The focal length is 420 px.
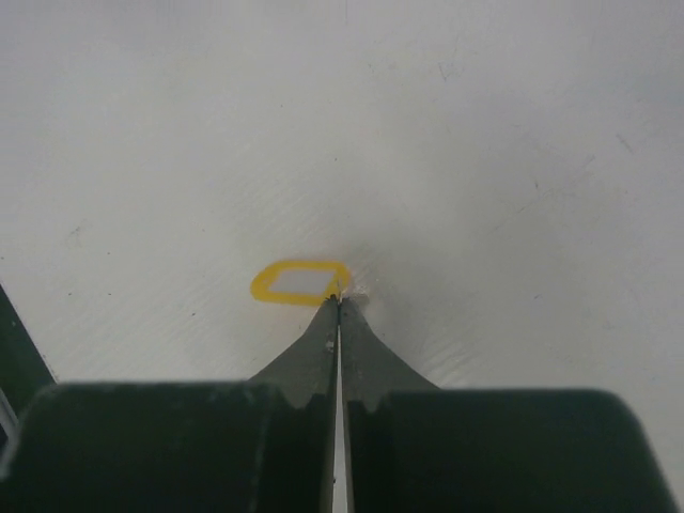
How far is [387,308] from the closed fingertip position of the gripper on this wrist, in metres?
0.04

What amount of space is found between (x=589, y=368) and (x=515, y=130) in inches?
4.20

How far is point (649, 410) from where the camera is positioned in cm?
16.5

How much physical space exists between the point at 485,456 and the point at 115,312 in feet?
0.64

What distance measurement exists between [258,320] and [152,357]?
0.05m

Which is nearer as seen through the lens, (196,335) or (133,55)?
(196,335)

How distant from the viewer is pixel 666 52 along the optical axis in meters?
0.19

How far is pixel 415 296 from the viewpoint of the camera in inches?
7.05

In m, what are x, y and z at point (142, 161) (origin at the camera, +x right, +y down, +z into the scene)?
(-0.096, -0.048, 0.198)

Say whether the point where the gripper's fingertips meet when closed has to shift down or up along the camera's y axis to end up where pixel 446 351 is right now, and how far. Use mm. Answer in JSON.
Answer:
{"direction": "down", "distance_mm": 20}

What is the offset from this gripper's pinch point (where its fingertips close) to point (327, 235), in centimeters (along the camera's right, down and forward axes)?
(-0.6, -2.9, 3.6)

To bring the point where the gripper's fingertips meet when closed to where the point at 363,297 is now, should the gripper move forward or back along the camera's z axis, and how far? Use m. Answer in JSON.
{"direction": "forward", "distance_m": 0.031}

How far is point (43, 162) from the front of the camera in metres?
0.20

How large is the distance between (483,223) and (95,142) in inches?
7.40

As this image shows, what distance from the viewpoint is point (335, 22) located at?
0.20 meters

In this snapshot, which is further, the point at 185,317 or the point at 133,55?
the point at 133,55

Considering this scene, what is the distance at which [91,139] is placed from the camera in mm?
202

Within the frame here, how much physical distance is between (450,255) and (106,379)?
6.35 inches

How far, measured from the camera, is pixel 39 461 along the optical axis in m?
0.03

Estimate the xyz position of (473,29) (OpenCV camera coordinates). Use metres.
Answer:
(0.062, -0.111, 0.197)

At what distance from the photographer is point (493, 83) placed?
0.19 metres

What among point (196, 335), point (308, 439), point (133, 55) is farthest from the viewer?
point (133, 55)

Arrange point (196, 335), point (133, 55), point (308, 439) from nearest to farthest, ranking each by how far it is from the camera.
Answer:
point (308, 439) → point (196, 335) → point (133, 55)

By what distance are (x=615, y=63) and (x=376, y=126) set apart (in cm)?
11.3

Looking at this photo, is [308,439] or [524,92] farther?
[524,92]

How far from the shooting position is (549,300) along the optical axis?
0.17 m

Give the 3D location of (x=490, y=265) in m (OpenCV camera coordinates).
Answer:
(0.063, 0.001, 0.179)
